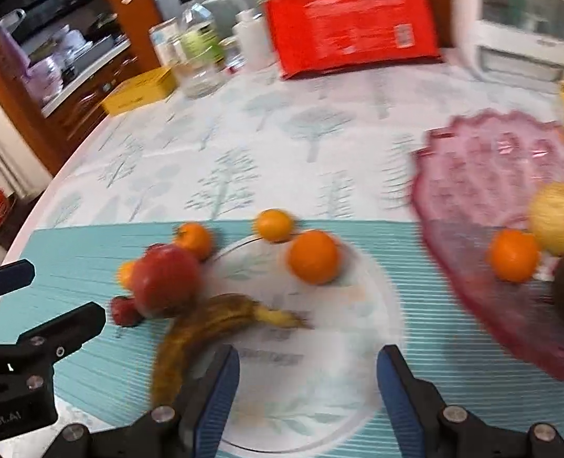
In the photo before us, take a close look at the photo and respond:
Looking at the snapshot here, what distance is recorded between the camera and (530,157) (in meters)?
0.25

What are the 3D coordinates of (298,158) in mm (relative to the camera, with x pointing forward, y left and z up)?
(375, -18, 84)

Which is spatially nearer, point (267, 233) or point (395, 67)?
point (267, 233)

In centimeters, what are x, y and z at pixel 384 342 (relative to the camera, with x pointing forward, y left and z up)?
(21.9, -7.6, -8.4)

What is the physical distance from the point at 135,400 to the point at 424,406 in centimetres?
25.4

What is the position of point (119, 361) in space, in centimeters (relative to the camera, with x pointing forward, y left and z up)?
(25.9, 15.8, -12.1)

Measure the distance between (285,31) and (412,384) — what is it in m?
0.53

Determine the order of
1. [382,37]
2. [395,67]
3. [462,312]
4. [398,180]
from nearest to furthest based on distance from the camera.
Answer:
[462,312]
[398,180]
[382,37]
[395,67]

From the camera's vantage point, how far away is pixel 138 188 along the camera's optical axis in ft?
1.39

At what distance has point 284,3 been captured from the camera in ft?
1.41

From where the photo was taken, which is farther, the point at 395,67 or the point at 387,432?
the point at 395,67

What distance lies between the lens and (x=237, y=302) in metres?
0.24

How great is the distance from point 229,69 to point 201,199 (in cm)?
39.4

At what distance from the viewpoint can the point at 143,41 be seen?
2.258 feet

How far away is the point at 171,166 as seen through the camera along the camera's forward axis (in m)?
0.43

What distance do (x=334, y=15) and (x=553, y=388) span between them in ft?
1.84

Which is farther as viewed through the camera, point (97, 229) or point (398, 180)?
point (97, 229)

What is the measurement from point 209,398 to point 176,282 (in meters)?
0.17

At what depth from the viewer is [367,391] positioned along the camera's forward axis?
19.9cm

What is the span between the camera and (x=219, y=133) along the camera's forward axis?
0.46m

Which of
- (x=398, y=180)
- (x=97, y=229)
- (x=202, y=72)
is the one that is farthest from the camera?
(x=202, y=72)

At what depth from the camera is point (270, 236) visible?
0.29 m

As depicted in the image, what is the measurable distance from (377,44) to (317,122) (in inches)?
8.03
